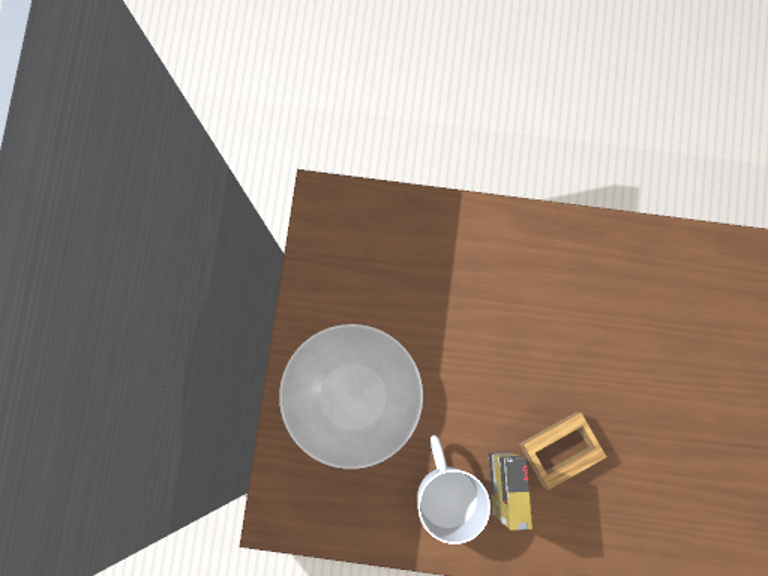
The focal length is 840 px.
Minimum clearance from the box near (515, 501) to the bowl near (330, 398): 0.102 meters
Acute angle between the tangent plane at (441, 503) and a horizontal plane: 0°
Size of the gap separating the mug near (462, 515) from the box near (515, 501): 0.015 meters
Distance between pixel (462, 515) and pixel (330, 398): 0.229 meters
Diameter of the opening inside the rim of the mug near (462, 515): 0.080 meters
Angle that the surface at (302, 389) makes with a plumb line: 45°
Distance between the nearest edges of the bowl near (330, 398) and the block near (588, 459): 0.139 meters
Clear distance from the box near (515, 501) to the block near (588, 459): 0.020 meters
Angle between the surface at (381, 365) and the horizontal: 39°
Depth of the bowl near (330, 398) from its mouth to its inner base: 0.057 meters
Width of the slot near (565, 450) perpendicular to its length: 0.032 meters
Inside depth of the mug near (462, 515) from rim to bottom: 0.105 meters
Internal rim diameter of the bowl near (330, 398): 0.175 meters
